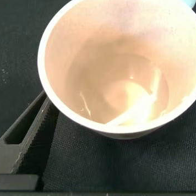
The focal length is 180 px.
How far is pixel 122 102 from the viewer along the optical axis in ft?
0.52

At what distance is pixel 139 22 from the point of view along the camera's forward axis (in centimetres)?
11.7

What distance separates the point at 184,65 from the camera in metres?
0.11

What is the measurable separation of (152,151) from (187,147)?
0.03 metres

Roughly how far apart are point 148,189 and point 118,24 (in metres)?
0.13

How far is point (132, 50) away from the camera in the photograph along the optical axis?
5.50 inches

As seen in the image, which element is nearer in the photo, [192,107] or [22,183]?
[22,183]

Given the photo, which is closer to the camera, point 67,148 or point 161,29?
point 161,29

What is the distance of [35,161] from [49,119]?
2.5 cm

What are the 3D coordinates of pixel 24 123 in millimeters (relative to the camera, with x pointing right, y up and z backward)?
(-39, -13, -98)

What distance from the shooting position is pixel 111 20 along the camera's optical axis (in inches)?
4.60

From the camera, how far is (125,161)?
0.16 meters

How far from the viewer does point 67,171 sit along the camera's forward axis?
0.535 feet

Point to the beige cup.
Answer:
(124, 60)

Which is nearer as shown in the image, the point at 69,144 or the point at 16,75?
the point at 69,144

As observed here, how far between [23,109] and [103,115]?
8.9 centimetres

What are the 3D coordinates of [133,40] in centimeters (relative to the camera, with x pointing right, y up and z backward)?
(2.7, 4.3, -13.1)

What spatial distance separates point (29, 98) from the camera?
0.20 meters
